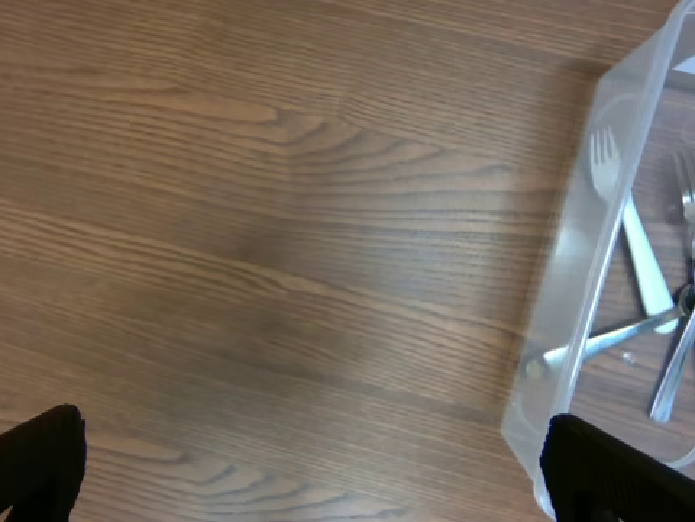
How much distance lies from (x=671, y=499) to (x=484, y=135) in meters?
0.34

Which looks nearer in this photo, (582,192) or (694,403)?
(582,192)

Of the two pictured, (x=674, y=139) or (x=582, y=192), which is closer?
(x=582, y=192)

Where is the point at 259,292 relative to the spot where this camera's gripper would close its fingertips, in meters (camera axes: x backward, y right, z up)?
(-0.276, -0.063, 0.009)

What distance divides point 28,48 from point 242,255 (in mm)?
242

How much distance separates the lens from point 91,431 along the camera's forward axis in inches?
14.53

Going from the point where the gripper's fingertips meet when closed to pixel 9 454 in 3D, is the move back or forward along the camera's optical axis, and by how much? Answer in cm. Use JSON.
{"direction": "back", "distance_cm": 2.6}

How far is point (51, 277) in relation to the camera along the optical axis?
36.5 cm

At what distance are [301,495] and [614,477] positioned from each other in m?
0.35

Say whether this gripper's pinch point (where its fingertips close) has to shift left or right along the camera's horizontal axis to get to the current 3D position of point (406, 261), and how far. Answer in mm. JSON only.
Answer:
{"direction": "right", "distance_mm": 52}

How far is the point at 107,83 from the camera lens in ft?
1.19

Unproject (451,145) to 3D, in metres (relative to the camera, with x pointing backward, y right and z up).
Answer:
(-0.373, 0.080, 0.090)

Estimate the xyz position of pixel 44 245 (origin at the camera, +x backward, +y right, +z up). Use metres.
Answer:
(-0.365, -0.247, 0.012)

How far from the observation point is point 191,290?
1.211 ft

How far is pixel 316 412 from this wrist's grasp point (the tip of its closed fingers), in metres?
0.29

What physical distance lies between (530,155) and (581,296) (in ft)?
0.44

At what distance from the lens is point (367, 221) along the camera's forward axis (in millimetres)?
372

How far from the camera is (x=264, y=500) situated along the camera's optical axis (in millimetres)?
375

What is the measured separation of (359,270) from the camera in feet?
1.22

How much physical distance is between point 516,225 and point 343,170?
0.14m

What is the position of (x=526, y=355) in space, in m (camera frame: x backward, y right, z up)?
(-0.377, 0.139, -0.074)

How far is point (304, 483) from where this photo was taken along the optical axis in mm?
376

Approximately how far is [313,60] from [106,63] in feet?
0.55

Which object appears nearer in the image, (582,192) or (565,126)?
(582,192)

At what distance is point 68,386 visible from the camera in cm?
36.8
